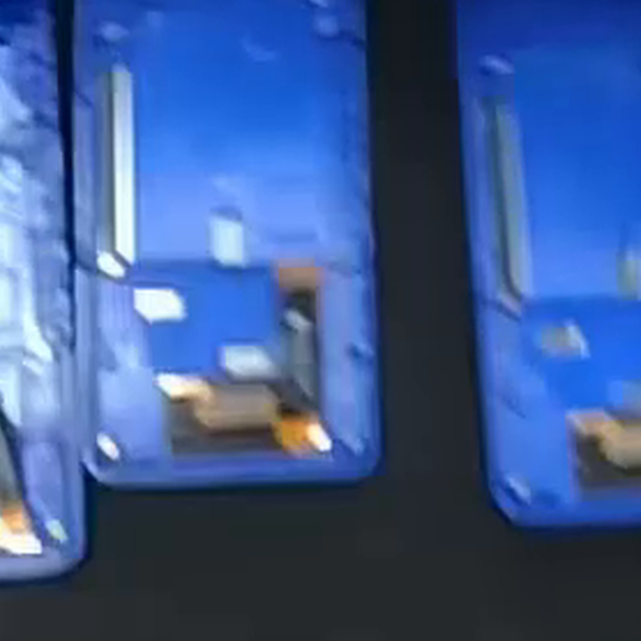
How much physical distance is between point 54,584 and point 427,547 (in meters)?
0.105

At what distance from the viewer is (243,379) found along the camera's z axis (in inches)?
15.93

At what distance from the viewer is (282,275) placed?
40.7cm

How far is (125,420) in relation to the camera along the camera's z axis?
0.399m

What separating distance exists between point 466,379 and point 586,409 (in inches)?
1.31

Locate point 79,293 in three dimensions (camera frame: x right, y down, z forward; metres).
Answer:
(-0.067, -0.007, 0.406)

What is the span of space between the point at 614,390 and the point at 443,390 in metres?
0.046

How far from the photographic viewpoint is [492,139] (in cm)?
42.0

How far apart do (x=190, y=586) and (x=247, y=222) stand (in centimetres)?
10.4

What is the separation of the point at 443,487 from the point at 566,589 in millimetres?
44

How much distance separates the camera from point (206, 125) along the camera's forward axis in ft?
1.383

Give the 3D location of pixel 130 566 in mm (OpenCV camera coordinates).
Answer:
(-53, 68, 401)

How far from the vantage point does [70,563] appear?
395 mm

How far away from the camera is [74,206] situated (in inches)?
16.17

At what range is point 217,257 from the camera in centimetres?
41.3

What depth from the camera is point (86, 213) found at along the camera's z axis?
0.410m

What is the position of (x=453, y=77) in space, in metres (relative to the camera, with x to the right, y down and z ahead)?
(0.037, -0.069, 0.421)

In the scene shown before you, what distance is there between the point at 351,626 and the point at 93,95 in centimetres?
16.8
